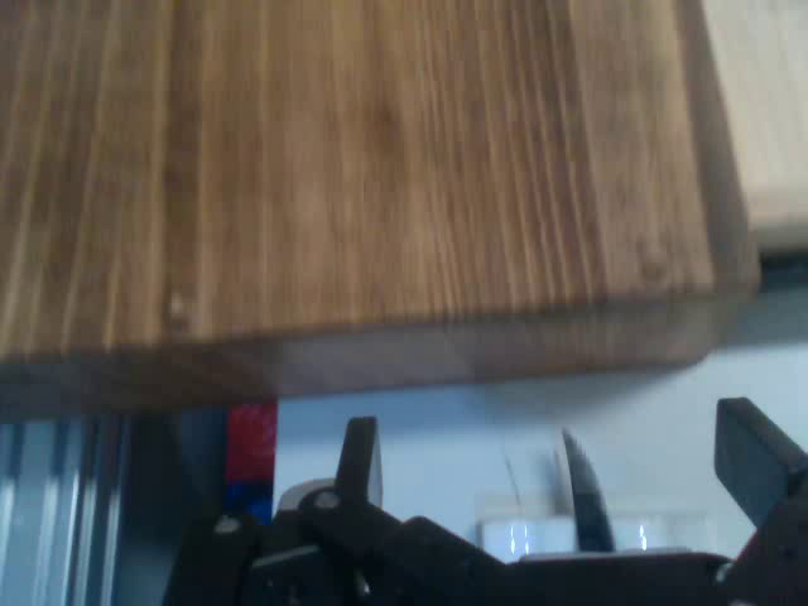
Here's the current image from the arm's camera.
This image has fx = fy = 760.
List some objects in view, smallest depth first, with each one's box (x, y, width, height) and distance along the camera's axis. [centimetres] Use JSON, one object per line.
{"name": "dark pointed blade", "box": [563, 431, 52, 121], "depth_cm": 34.3}
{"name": "light wooden board", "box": [704, 0, 104, 254], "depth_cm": 38.8}
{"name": "ribbed metal panel", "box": [0, 418, 129, 188], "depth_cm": 47.9}

